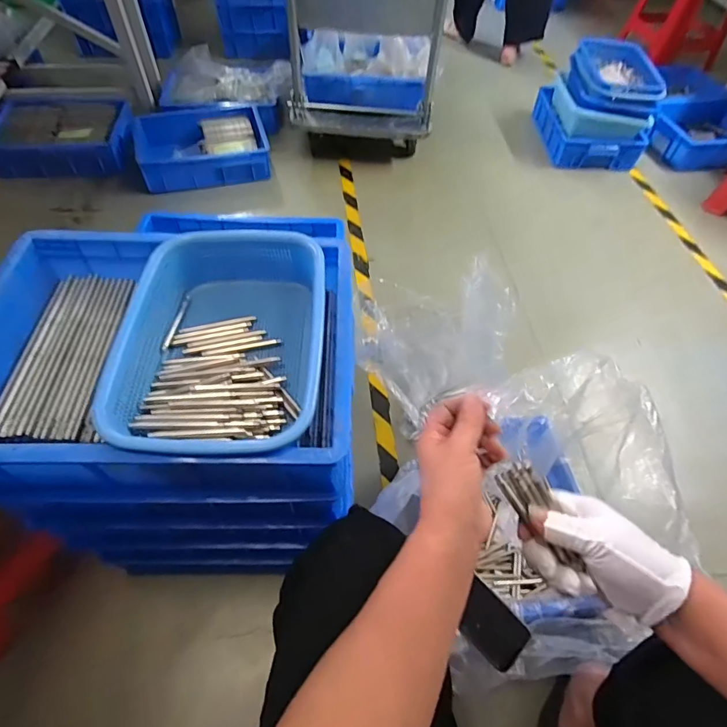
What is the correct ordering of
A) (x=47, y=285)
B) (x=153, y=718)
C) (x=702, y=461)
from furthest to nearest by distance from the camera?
(x=702, y=461) > (x=153, y=718) > (x=47, y=285)

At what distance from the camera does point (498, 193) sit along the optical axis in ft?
5.02

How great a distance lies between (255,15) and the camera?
1848 millimetres

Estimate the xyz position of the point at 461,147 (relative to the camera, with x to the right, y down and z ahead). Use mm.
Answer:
(354, -778, 1627)

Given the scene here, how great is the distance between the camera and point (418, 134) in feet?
4.69

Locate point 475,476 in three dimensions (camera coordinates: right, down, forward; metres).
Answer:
(0.089, 0.090, 0.358)

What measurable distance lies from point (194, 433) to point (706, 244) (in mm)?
1571

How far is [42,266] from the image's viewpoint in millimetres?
581

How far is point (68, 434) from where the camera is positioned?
484 mm

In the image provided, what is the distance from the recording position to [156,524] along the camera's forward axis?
22.65 inches

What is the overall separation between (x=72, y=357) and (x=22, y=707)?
1.849ft

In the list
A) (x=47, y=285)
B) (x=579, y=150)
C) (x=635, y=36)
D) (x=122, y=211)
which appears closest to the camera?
(x=47, y=285)

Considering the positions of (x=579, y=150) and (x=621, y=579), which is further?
(x=579, y=150)

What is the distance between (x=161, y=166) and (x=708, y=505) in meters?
1.72

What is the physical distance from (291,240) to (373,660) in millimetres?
440

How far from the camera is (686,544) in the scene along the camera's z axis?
0.66 metres

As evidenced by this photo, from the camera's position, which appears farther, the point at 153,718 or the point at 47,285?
the point at 153,718

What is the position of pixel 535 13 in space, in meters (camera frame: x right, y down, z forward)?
(0.711, -1.445, 1.864)

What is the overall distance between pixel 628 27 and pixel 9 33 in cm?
260.7

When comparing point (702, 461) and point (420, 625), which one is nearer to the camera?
point (420, 625)

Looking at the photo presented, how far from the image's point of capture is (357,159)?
1547 mm

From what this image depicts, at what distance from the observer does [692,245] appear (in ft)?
4.42

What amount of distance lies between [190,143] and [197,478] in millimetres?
1466
